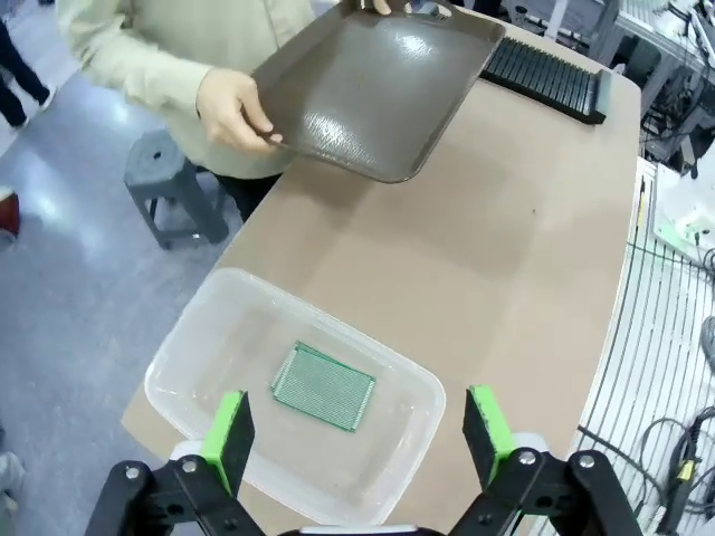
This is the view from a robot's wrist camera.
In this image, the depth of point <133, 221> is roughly 165 centimetres.
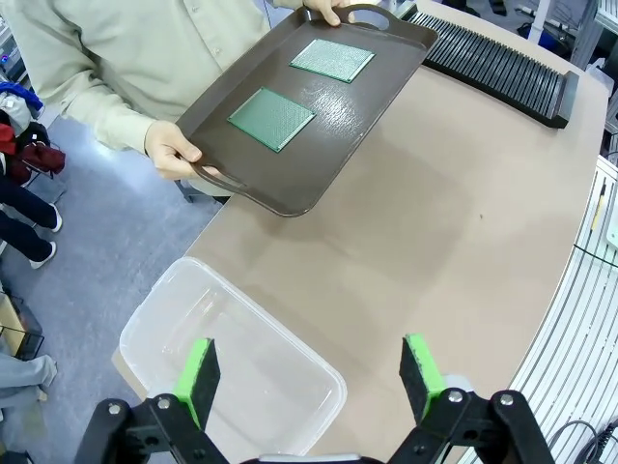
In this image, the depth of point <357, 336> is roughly 52 centimetres.
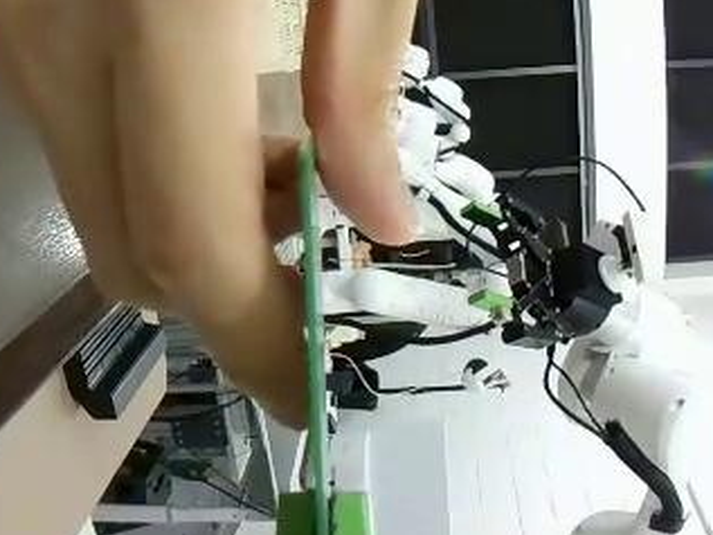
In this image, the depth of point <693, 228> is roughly 592 centimetres.
